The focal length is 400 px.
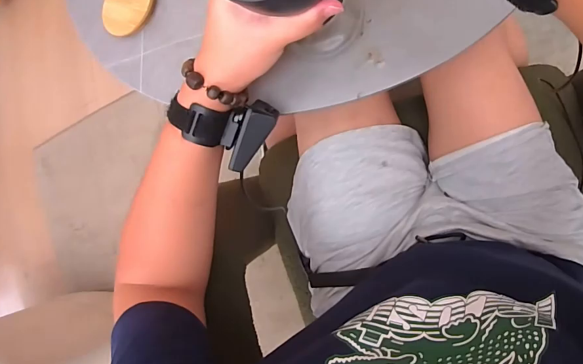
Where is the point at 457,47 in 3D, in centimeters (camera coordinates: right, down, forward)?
(16.7, -13.6, 36.7)

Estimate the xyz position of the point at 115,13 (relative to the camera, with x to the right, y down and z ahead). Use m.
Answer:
(-0.237, -0.211, 0.458)

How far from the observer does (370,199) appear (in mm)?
520

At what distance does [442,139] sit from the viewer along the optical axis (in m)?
0.531

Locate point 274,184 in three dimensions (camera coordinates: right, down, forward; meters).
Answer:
(-0.029, 0.005, 0.692)

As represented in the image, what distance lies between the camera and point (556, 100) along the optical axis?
0.519 meters

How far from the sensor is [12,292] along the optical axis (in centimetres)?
164.2

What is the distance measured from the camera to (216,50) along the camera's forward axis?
0.321 metres

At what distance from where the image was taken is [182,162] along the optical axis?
1.174ft

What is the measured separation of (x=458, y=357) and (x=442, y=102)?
35.7 centimetres

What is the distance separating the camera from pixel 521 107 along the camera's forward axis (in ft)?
1.447

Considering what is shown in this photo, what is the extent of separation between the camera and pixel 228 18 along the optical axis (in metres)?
0.303

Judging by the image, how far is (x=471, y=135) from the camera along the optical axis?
482 millimetres
